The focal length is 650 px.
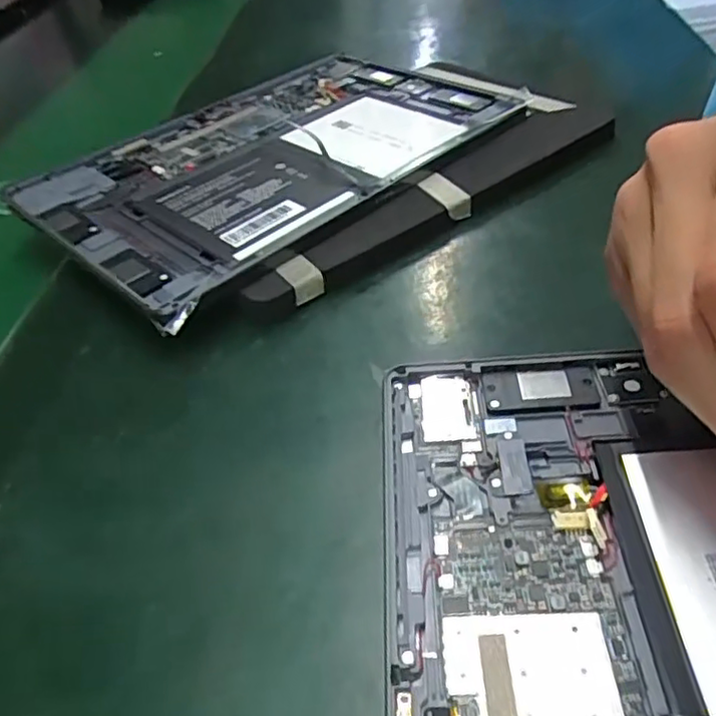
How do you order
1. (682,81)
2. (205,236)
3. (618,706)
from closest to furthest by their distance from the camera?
1. (618,706)
2. (205,236)
3. (682,81)

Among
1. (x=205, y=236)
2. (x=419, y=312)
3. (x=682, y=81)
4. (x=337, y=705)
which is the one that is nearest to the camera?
(x=337, y=705)

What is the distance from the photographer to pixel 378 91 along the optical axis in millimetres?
426

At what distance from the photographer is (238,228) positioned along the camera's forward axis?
312 millimetres

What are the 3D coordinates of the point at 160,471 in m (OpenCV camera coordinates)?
(-0.070, 0.040, 0.232)

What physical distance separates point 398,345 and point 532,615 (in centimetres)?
13.0

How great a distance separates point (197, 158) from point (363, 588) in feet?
0.90

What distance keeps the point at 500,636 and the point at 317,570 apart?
6.1 centimetres

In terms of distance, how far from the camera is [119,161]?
0.38 metres

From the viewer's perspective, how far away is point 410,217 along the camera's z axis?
317 mm

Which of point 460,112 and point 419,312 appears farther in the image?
point 460,112

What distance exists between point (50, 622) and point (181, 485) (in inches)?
2.23

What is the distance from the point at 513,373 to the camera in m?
0.23

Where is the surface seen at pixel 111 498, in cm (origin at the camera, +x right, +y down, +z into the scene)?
(-8.4, 4.8, 22.4)

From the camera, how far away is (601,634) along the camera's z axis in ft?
0.51

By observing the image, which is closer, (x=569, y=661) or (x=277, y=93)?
(x=569, y=661)

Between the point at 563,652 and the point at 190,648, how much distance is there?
9.9 centimetres

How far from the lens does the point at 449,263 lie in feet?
0.99

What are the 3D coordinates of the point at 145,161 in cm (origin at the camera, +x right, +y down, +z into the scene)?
(-12.3, -11.4, 37.9)

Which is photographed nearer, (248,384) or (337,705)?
(337,705)

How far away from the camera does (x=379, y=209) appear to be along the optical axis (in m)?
0.32

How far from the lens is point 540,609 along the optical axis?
0.533 ft

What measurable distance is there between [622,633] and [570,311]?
143mm
